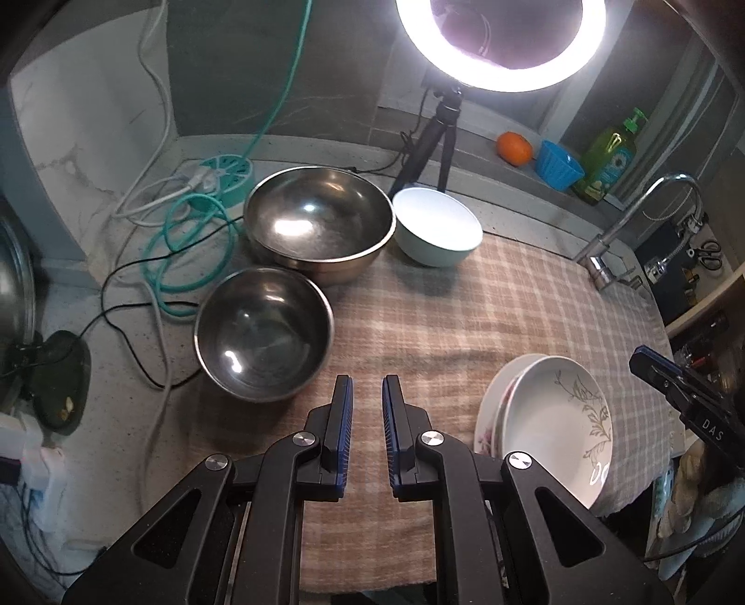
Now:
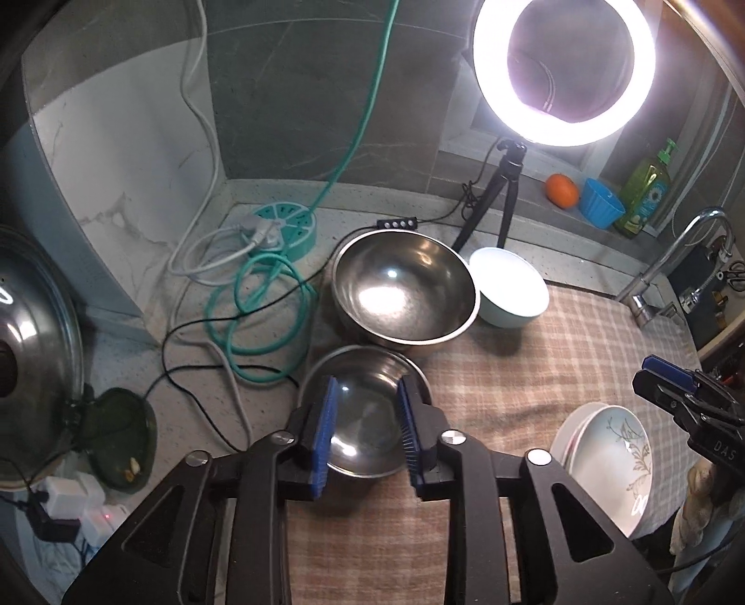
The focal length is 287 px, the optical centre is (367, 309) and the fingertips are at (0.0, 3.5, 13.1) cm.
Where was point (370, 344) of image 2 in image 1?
[275, 266]
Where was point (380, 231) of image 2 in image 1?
[300, 168]
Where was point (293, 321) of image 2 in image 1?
[220, 260]
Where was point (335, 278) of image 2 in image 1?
[248, 207]
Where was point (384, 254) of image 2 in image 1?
[302, 187]
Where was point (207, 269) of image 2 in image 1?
[143, 209]
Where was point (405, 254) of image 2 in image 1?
[323, 187]
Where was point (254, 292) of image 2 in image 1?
[188, 234]
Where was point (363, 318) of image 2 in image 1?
[274, 245]
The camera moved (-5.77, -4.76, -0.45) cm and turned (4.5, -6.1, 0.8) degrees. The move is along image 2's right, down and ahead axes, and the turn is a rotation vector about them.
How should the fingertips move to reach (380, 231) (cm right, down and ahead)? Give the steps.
In image 1: (300, 168)
Lens distortion: too large to triangulate
Depth ~ 30.6 cm
Right of the camera = (x - centre x) * depth / focal length = (380 - 367) * 30.6 / 287 = 1.4 cm
Down from the camera = (y - centre y) * depth / focal length = (231 - 309) * 30.6 / 287 = -8.3 cm
Offset = (right, down, depth) - fingertips = (1.4, -8.3, 30.6) - (0.0, 3.5, 13.1) = (1.4, -11.8, 17.5) cm
Between the fingers? no
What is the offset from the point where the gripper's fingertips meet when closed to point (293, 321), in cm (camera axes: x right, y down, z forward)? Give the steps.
In image 1: (220, 260)
Lens distortion: too large to triangulate
Depth ~ 34.8 cm
Right of the camera ~ -9.2 cm
Down from the camera ~ 1.5 cm
Offset = (right, down, depth) - fingertips = (-9.2, 1.5, 34.8) - (0.0, 3.5, 13.1) = (-9.2, -2.0, 21.7) cm
Between the fingers? no
